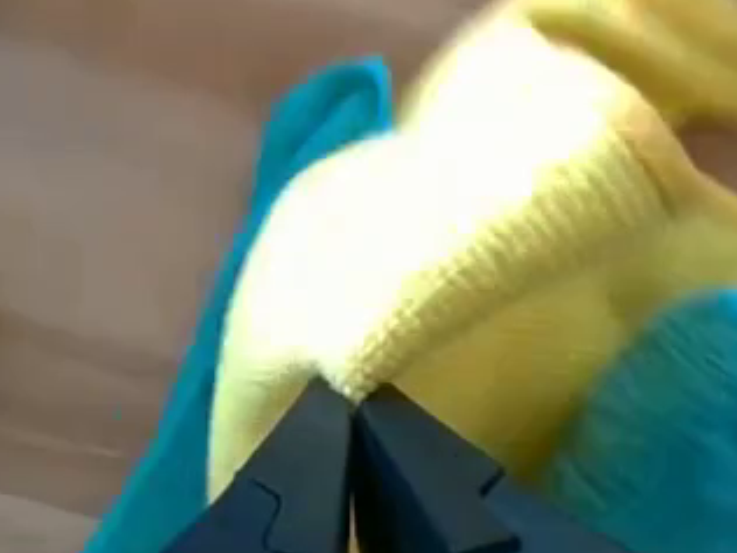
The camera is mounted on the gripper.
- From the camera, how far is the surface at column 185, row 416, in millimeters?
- 211 mm.
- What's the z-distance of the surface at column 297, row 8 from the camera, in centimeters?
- 22.9 cm.
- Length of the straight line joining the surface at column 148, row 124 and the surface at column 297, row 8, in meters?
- 0.058 m.
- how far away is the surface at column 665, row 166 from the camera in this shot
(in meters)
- 0.126 m.
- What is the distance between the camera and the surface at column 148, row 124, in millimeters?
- 225 mm.
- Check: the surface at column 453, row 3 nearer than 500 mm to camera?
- Yes.
